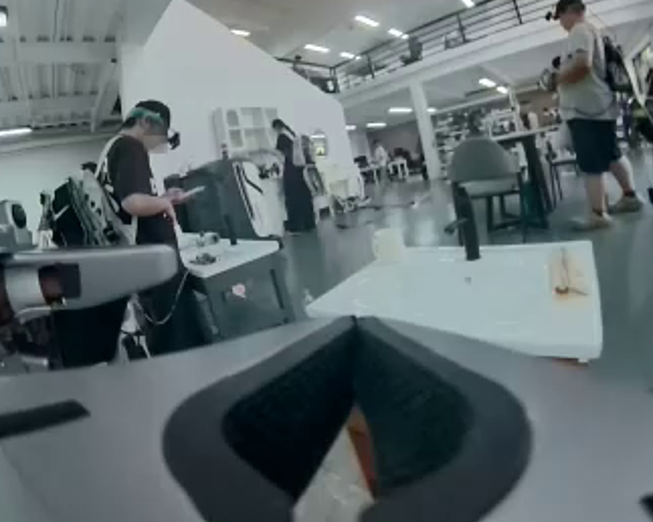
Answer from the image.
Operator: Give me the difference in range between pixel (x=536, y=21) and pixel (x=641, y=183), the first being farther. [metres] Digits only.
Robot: 1.59
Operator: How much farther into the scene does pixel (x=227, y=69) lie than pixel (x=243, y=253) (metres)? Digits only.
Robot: 2.23
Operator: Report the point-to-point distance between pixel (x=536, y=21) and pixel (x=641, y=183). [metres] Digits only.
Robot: 4.13
